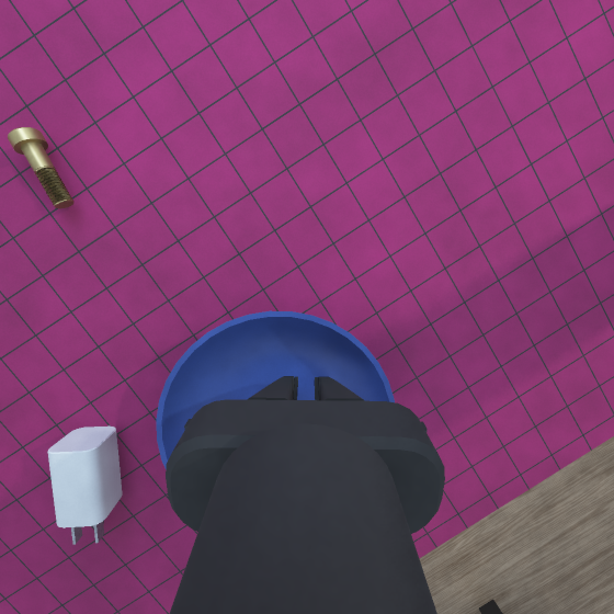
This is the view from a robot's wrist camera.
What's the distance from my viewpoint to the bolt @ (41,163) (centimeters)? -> The depth is 16.9 centimeters.
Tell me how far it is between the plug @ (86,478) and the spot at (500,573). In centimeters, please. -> Just about 146.6 centimeters.
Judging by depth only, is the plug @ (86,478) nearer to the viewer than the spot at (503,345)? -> yes
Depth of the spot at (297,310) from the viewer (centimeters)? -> It's 19.9 centimeters away.
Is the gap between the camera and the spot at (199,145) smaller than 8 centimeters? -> no
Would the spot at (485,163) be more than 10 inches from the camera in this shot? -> no
